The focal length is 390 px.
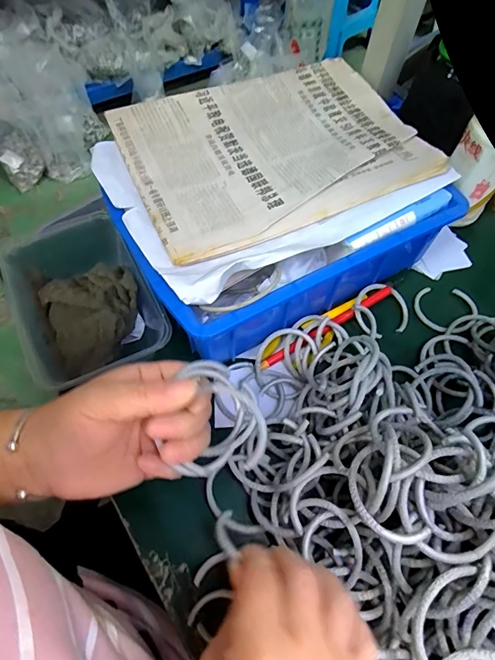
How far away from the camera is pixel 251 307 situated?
0.30 m

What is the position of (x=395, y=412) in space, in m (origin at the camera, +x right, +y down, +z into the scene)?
(0.105, 0.058, 0.277)

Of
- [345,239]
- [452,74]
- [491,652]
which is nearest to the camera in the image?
[491,652]

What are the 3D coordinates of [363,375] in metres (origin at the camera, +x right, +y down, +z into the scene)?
(0.087, 0.034, 0.293)

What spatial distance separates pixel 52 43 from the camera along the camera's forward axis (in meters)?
1.37

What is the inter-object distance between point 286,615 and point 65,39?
6.608ft

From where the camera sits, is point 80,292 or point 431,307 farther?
point 431,307

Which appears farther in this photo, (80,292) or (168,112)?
(168,112)

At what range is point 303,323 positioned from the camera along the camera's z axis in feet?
1.24

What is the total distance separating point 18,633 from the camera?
0.17 meters

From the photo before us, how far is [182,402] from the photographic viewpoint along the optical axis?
213mm

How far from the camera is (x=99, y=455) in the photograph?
0.23 metres

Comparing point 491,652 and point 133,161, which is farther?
point 133,161

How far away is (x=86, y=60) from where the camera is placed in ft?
4.88

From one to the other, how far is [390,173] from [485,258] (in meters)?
0.18

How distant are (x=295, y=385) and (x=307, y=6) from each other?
166.5 centimetres

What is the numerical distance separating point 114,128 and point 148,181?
0.07 meters

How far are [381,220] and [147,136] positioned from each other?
0.23m

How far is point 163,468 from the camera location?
0.783ft

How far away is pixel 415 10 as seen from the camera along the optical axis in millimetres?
364

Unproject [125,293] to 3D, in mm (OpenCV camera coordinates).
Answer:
(-112, -34, 357)

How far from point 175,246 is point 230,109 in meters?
0.18

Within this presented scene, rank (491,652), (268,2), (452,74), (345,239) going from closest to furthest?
(491,652) → (345,239) → (452,74) → (268,2)
